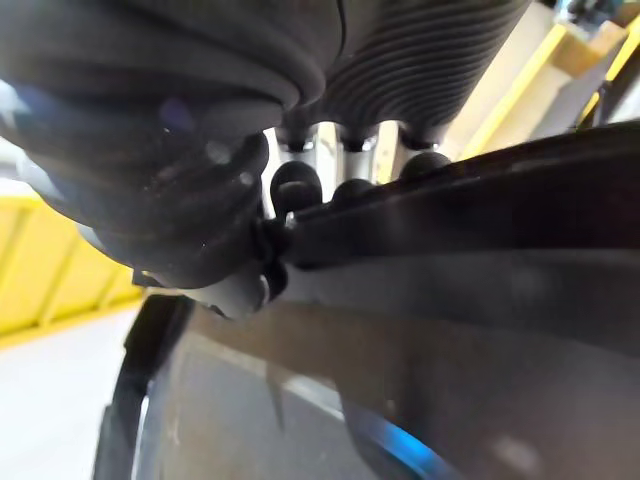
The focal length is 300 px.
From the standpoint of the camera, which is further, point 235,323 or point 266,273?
point 235,323

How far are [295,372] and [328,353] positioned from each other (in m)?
0.016

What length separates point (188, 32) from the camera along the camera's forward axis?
3.6 centimetres

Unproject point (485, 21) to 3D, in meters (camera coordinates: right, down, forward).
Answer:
(0.035, -0.047, 0.062)

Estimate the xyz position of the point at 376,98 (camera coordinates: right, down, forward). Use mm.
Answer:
(15, -38, 75)

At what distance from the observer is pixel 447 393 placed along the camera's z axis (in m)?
0.071

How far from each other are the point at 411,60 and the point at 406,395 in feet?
0.255

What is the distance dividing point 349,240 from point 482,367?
4.1 centimetres

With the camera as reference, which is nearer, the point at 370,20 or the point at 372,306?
the point at 370,20

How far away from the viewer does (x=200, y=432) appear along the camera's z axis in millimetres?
165

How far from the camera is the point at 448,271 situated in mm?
67

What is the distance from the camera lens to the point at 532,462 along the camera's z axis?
0.202ft

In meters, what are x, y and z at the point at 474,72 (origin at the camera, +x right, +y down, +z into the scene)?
(0.038, -0.043, 0.072)

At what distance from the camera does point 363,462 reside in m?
0.085

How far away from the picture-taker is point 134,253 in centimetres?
6.1

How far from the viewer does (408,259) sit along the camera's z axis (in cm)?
7.0

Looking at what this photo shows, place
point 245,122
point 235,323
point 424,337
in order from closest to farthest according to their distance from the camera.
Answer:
point 245,122
point 424,337
point 235,323

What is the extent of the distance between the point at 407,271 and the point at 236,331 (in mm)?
78

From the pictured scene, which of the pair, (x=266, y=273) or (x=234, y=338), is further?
(x=234, y=338)

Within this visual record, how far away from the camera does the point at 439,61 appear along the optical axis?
66mm

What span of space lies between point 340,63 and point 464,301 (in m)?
0.057

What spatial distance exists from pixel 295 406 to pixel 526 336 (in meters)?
0.071

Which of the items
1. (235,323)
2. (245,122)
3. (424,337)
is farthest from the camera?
(235,323)
